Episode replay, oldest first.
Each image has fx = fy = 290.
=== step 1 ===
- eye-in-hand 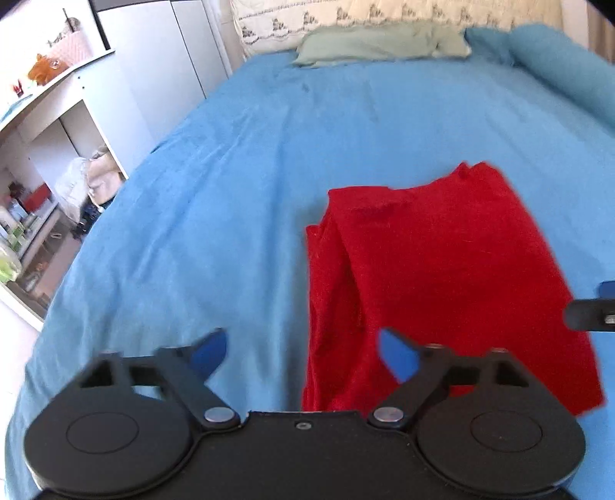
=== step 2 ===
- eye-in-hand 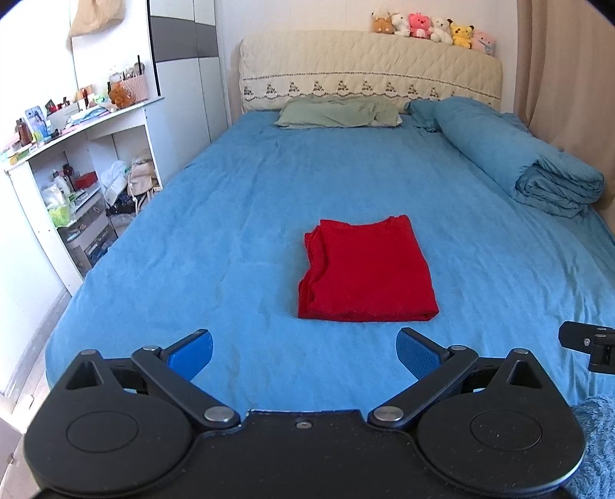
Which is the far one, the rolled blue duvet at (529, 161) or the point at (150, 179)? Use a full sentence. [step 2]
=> Comparing the point at (150, 179) and the rolled blue duvet at (529, 161), the more distant object is the point at (150, 179).
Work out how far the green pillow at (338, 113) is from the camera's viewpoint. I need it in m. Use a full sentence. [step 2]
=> The green pillow at (338, 113) sits 1.322 meters from the camera.
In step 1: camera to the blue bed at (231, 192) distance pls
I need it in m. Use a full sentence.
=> The depth of the blue bed at (231, 192) is 0.357 meters.
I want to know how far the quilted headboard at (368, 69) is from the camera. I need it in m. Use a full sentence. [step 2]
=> Seen from the camera, the quilted headboard at (368, 69) lies at a depth of 1.457 meters.
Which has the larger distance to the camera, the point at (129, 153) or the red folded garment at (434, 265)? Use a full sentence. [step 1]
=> Of the point at (129, 153) and the red folded garment at (434, 265), the one farther from the camera is the point at (129, 153).
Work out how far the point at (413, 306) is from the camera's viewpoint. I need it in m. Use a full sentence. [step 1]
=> The point at (413, 306) sits 0.170 meters from the camera.
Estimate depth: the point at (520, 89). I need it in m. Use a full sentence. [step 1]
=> The distance from the camera to the point at (520, 89) is 0.487 meters.
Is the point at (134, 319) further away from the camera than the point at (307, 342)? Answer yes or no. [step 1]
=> Yes
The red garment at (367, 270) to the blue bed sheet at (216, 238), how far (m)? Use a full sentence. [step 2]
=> Measured in 3D, the distance from the red garment at (367, 270) to the blue bed sheet at (216, 238) is 0.343 meters.
